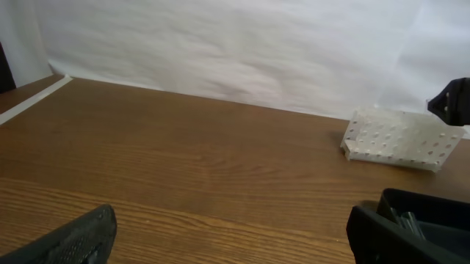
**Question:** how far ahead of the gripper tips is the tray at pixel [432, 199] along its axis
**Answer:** 7.5 in

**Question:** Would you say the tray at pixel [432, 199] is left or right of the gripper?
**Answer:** Right

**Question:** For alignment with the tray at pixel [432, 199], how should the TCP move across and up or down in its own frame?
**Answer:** Right by 10.4 in, down by 5.9 in

